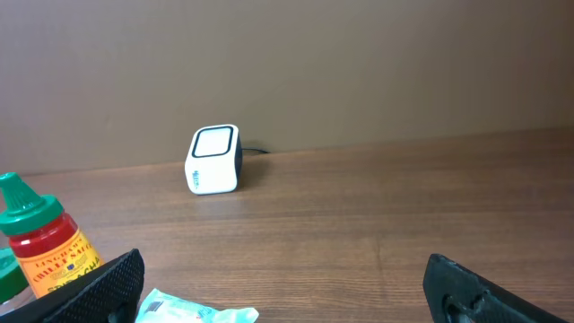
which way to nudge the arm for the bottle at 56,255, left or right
left

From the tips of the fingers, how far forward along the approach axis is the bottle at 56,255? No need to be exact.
11 cm

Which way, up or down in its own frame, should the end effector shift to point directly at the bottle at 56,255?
down

